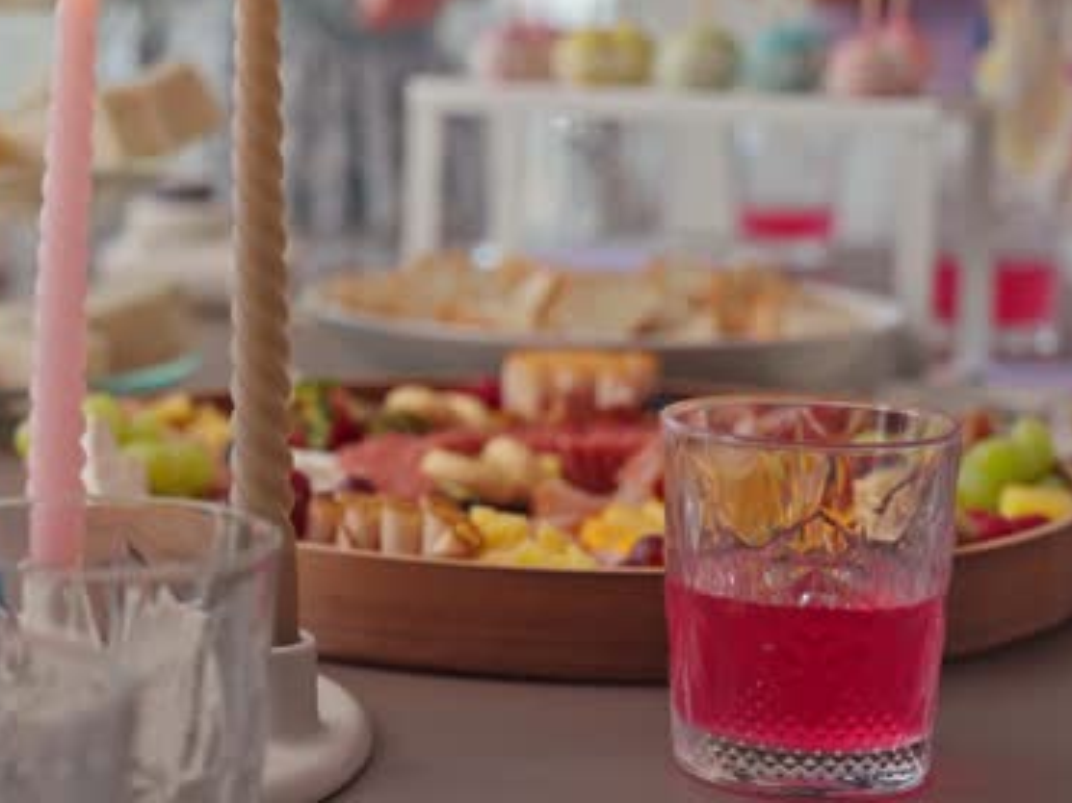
* **nearer of the white ceramic plate at pixel column 677, row 359 and the wooden serving tray at pixel column 634, row 605:** wooden serving tray
* **estimated 3D distance, the pink drink in glass at pixel column 804, row 671 to the cream twisted candle at pixel column 258, row 246 (m):** 0.24
* **spatial distance the wooden serving tray at pixel column 634, row 605 to the white ceramic plate at pixel column 677, row 359 (m):** 0.67
* **depth at the pink drink in glass at pixel column 804, row 671 (m):** 1.33
* **depth of the cream twisted candle at pixel column 258, row 246 (m):** 1.29
* **lens-to-point at column 481, row 596 distance (m):** 1.47
* **spatial distance the point at column 894, row 610 to the point at column 631, row 628 (m):** 0.15
